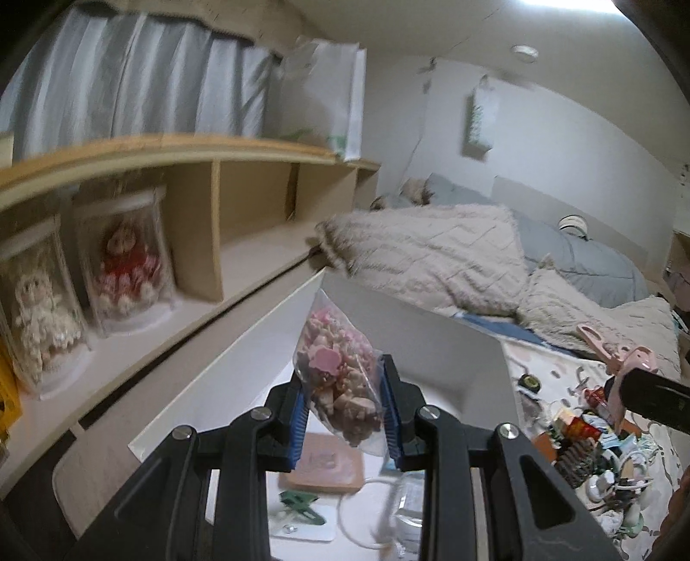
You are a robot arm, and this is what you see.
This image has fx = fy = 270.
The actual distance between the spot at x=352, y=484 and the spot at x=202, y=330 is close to 35 cm.
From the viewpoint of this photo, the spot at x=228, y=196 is 68 cm away.
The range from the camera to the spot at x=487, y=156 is 97 cm.
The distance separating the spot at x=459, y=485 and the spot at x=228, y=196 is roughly 80 cm.
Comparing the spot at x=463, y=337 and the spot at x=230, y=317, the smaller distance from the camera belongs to the spot at x=463, y=337.
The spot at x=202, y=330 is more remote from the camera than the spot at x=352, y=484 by 21 cm.
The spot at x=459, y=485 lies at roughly 5 cm from the camera.
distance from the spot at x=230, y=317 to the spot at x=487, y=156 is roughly 123 cm
